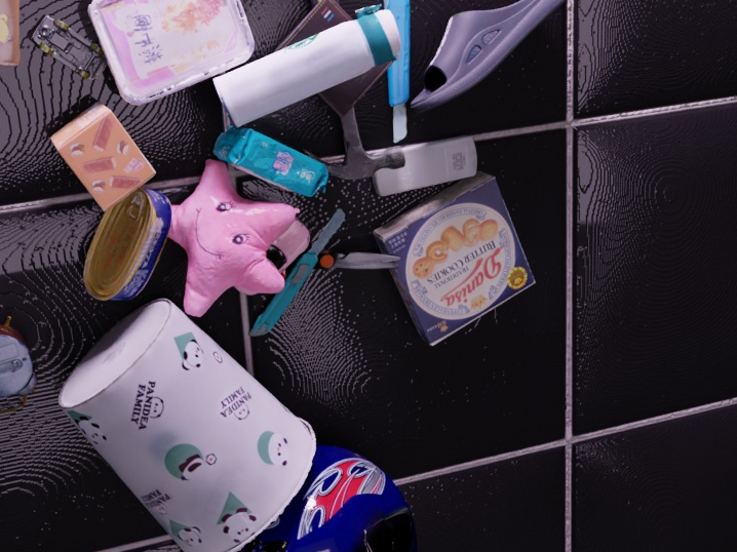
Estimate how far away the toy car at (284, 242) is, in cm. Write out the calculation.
Edge pixels: (297, 219), (252, 295)
Actual size across the line of sight ≈ 11.3 cm
Size in the image = √((297 - 252)² + (295 - 219)²) = 88 px
Focal length ≈ 940 px
Distance = focal length × actual size / size in the image = 940 × 11.3 / 88 = 120.7 cm
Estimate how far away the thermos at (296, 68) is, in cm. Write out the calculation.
Edge pixels: (222, 104), (398, 28)
Actual size across the line of sight ≈ 22.9 cm
Size in the image = √((398 - 222)² + (104 - 28)²) = 192 px
Distance = focal length × actual size / size in the image = 940 × 22.9 / 192 = 112.1 cm
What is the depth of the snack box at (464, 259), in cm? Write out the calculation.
Edge pixels: (396, 286), (514, 227)
Actual size across the line of sight ≈ 18.4 cm
Size in the image = √((514 - 396)² + (286 - 227)²) = 132 px
Distance = focal length × actual size / size in the image = 940 × 18.4 / 132 = 131.0 cm
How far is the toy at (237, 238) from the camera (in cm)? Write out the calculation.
Edge pixels: (207, 160), (206, 312)
Actual size across the line of sight ≈ 18.9 cm
Size in the image = √((207 - 206)² + (312 - 160)²) = 152 px
Distance = focal length × actual size / size in the image = 940 × 18.9 / 152 = 116.9 cm
